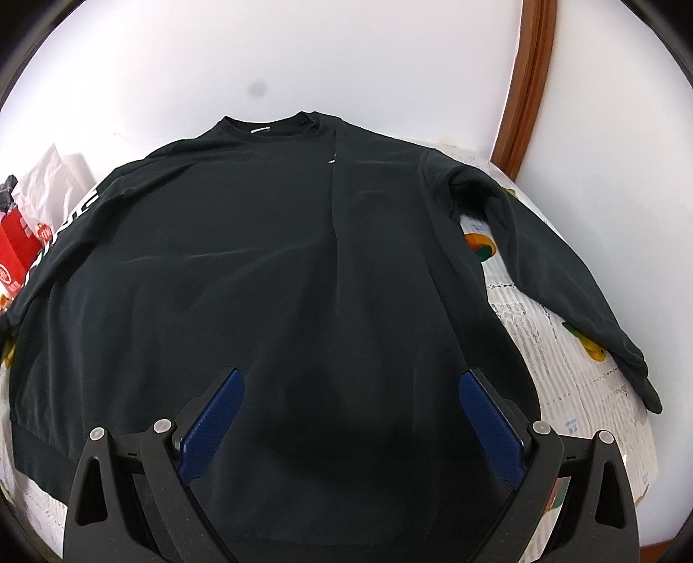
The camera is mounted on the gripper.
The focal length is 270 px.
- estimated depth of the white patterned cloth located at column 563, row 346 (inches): 7.7
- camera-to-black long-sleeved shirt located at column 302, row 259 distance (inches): 8.9
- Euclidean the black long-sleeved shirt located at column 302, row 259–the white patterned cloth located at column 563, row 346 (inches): 10.3
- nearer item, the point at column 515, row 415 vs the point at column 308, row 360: point at column 515, row 415
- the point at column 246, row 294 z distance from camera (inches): 7.8
